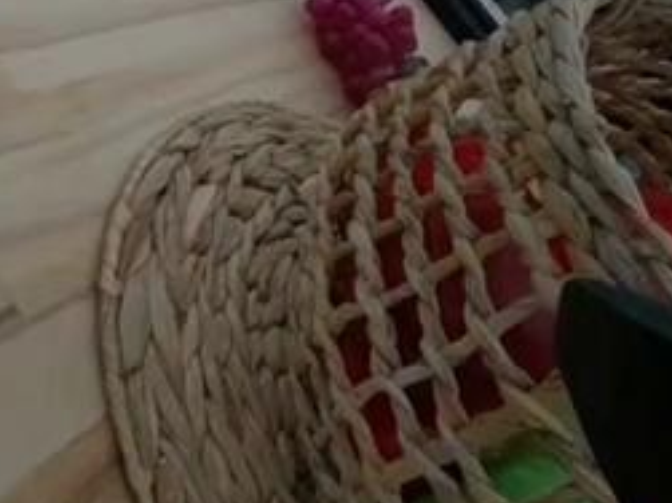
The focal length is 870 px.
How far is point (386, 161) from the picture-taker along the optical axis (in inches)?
12.49

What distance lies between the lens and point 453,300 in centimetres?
27.7

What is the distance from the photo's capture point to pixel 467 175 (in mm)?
281

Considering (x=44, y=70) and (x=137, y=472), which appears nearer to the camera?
(x=137, y=472)

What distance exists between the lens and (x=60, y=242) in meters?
0.341

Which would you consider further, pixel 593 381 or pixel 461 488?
pixel 461 488

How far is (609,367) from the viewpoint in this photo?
10.3cm

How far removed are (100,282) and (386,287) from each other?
0.120m

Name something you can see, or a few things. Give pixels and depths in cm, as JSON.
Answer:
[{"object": "stray grapes", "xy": [360, 28], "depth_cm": 58.9}]

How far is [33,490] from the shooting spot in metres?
0.279

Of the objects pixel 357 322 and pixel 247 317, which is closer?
pixel 357 322

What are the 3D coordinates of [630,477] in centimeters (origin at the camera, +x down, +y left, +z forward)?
(2.4, -3.1, 10.1)

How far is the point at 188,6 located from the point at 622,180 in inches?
13.28

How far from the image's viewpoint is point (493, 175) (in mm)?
271

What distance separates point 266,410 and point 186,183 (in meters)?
0.113

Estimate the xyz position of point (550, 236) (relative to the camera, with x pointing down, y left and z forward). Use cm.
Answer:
(-0.5, -5.8, 25.4)

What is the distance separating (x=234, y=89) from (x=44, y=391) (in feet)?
0.820

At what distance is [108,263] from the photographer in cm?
34.6
